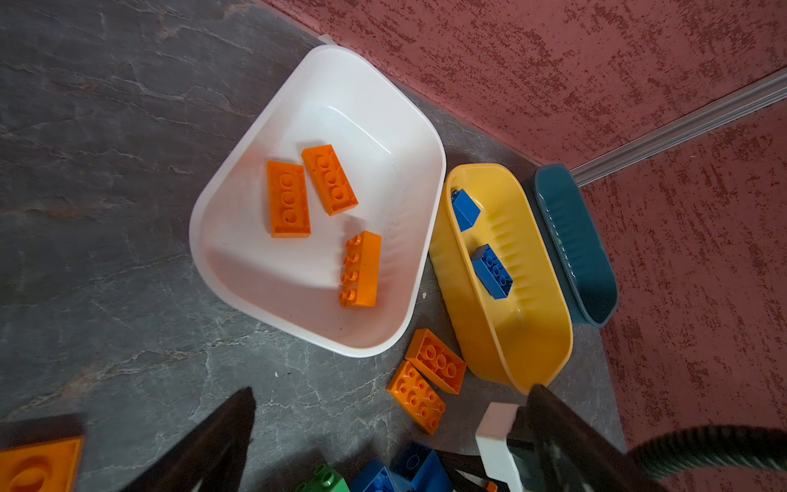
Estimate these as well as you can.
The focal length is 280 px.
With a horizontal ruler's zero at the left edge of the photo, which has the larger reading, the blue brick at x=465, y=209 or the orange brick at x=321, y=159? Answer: The blue brick
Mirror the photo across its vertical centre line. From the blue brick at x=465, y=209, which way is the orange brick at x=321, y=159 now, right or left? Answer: Right
